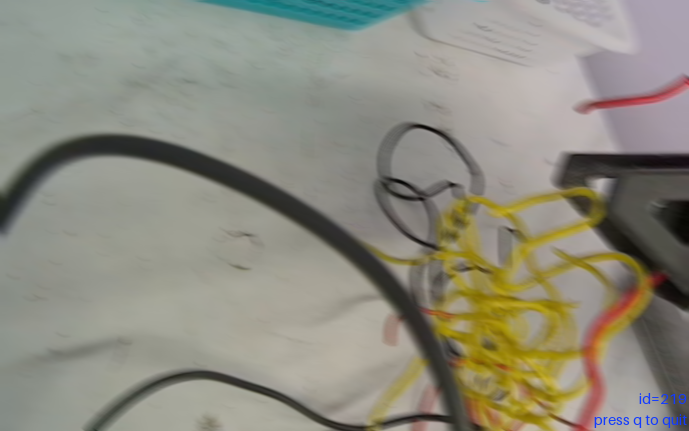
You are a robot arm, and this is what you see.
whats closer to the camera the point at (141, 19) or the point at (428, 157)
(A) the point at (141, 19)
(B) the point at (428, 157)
(A)
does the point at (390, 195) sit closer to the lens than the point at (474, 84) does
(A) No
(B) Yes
(B)
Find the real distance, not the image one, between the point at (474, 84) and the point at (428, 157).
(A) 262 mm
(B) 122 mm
(B)
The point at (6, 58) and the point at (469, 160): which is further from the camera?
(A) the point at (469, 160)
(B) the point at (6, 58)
(A)
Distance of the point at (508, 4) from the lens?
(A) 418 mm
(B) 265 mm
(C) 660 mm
(A)
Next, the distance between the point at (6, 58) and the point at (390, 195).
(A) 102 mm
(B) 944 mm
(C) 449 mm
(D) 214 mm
(D)
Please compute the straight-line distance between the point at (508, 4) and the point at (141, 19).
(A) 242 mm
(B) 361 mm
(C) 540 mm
(A)
